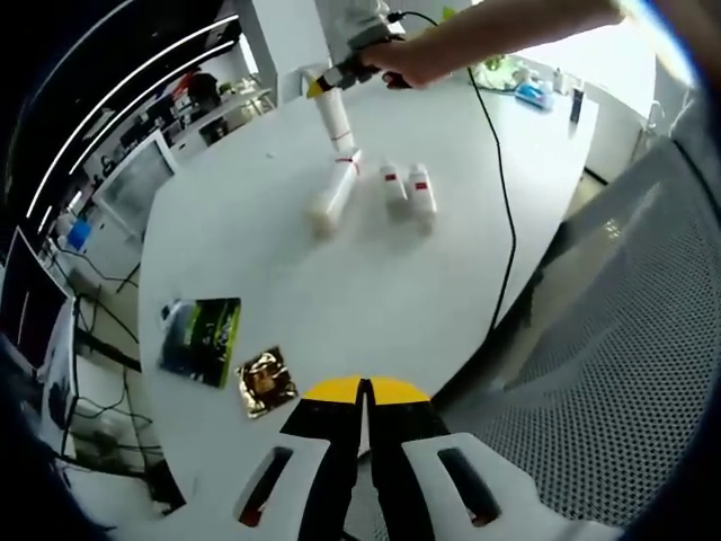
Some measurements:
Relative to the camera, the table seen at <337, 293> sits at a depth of 0.255 meters.
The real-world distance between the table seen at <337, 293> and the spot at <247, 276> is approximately 0.136 meters.
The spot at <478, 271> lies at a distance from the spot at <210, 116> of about 2.975 meters.
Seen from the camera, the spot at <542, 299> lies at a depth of 0.201 meters.
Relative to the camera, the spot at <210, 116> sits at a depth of 1.828 meters.
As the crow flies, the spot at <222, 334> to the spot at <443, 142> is 0.485 meters.
